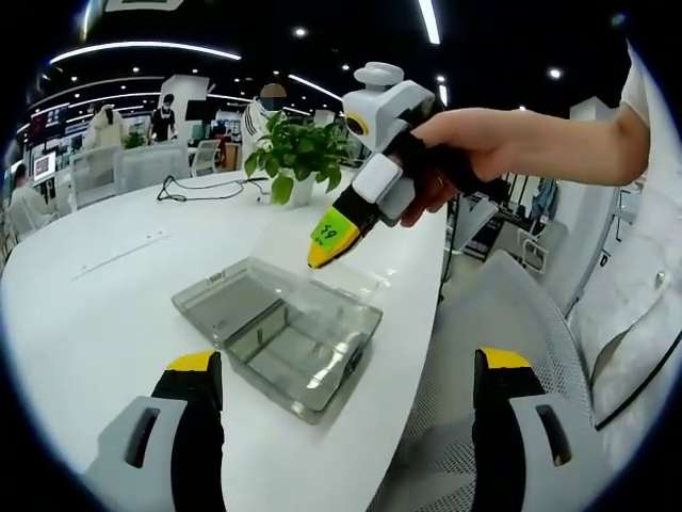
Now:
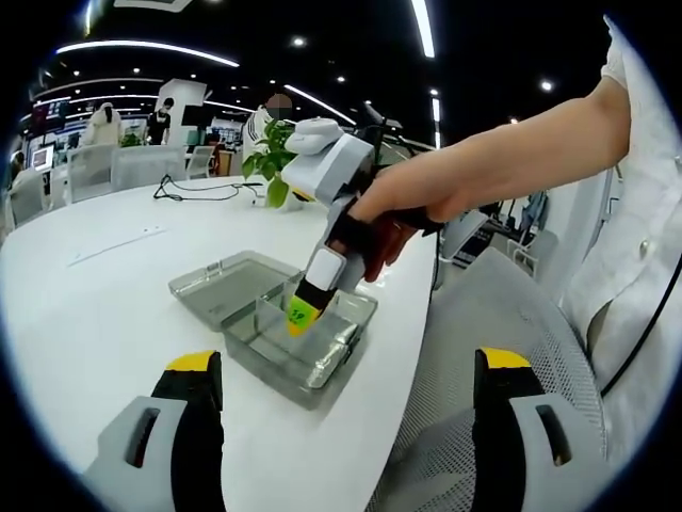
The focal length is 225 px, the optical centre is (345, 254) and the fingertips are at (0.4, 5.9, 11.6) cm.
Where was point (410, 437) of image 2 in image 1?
[415, 436]
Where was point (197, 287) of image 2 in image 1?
[200, 299]
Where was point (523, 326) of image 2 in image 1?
[529, 339]
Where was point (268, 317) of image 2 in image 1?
[271, 330]
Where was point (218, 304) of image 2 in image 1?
[222, 319]
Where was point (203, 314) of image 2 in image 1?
[206, 329]
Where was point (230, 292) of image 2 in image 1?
[233, 305]
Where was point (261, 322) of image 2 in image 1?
[265, 336]
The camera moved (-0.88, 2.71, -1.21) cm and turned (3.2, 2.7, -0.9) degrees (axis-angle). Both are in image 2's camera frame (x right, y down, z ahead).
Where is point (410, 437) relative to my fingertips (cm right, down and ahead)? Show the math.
Match in image 1: (415, 436)
Lens distortion: too large to triangulate
Depth by eye: about 16.1 cm
Right of the camera: about 6.5 cm
Down from the camera: about 18.3 cm
From the fingertips = (right, down, depth) - fingertips = (6.5, 18.3, 16.1) - (0.4, 5.9, 11.6) = (6.1, 12.4, 4.5) cm
Would closing now pinch that exact spot? no
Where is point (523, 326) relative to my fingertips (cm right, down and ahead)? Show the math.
Match in image 1: (529, 339)
Lens distortion: too large to triangulate
Depth by eye: about 18.6 cm
Right of the camera: about 20.3 cm
Down from the camera: about 8.3 cm
From the fingertips = (right, down, depth) - fingertips = (20.3, 8.3, 18.6) - (0.4, 5.9, 11.6) = (19.9, 2.4, 7.0) cm
Would closing now pinch that exact spot? no
